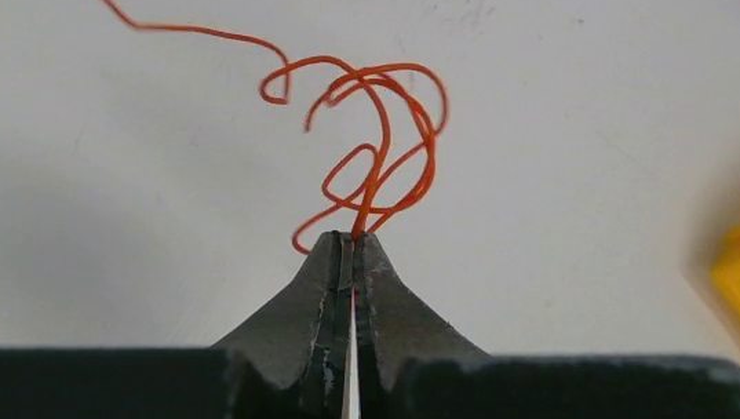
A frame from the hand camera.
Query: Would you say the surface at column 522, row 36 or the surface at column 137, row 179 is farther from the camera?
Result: the surface at column 522, row 36
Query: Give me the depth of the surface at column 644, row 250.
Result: 45.7 cm
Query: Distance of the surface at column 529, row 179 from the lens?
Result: 44.2 cm
